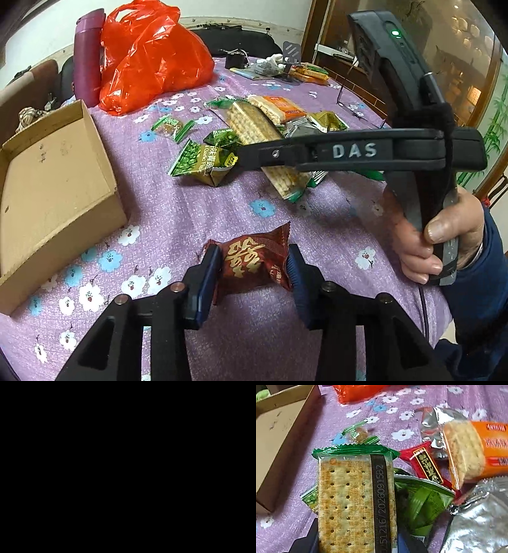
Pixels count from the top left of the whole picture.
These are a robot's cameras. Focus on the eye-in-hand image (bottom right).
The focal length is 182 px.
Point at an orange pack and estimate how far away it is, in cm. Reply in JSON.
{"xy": [492, 452], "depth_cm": 12.1}
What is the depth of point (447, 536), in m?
0.11
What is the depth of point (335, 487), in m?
0.10
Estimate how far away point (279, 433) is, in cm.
31.7
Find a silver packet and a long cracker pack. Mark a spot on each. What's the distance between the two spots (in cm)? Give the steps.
Silver packet: at (484, 526), depth ~ 9.7 cm
Long cracker pack: at (353, 502), depth ~ 10.3 cm
Offset across the image ~ 8.9 cm
Depth offset = 10.3 - 9.7 = 0.6 cm
Total distance = sqrt(offset across the image**2 + depth offset**2) = sqrt(8.9**2 + 0.6**2) = 8.9 cm
